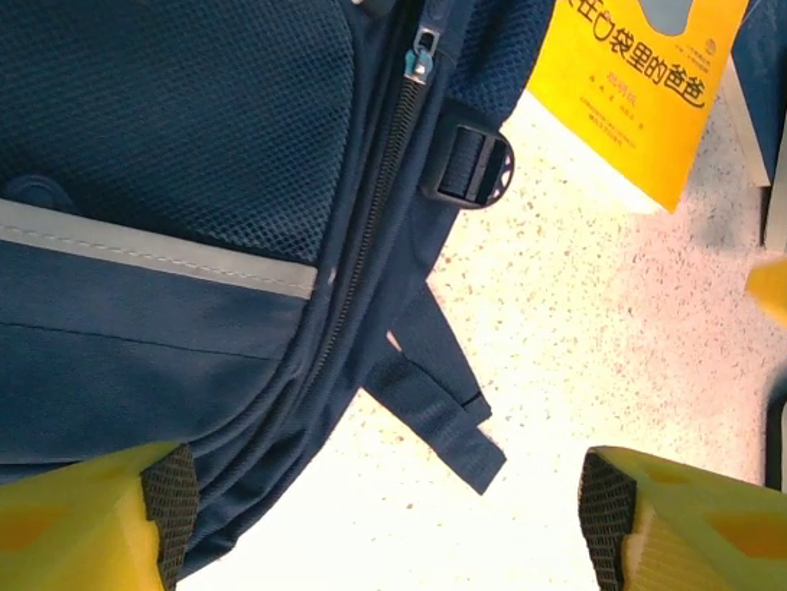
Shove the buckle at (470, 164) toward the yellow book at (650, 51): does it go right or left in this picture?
right
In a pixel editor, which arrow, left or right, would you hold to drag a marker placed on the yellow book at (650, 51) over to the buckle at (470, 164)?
left
